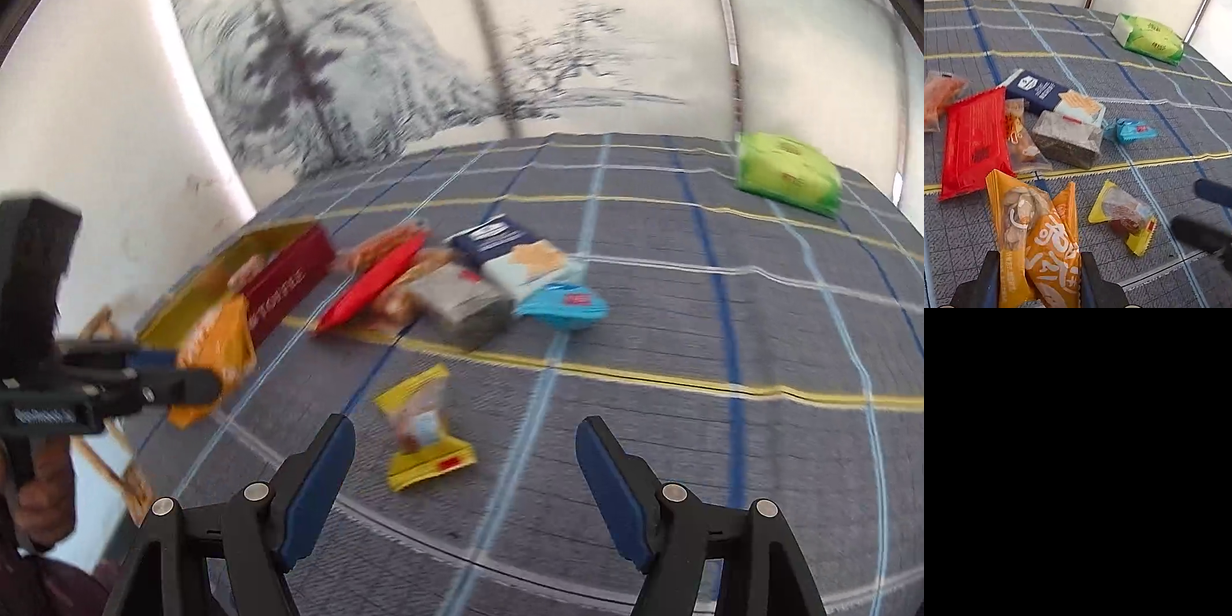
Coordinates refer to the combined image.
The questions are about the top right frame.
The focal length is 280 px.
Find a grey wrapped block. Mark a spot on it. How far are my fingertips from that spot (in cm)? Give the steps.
Where the fingertips would meet: at (1040, 262), depth ≈ 13.1 cm
Grey wrapped block: at (1067, 139), depth ≈ 23.8 cm
Ahead = object depth − fingertip depth = 23.8 − 13.1 = 10.7 cm
Right of the fingertips ≈ 2.4 cm
Down from the fingertips ≈ -7.7 cm
Straight-line distance = √(ahead² + right² + down²) = √(10.7² + 2.4² + (-7.7)²) = 13.4 cm
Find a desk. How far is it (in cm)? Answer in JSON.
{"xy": [1092, 51], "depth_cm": 43.3}
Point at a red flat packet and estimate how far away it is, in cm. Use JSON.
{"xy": [975, 148], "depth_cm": 21.4}
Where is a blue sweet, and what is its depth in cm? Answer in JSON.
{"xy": [1131, 130], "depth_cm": 26.5}
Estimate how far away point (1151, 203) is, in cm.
25.2
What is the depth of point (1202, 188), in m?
0.221
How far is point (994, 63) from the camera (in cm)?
34.2
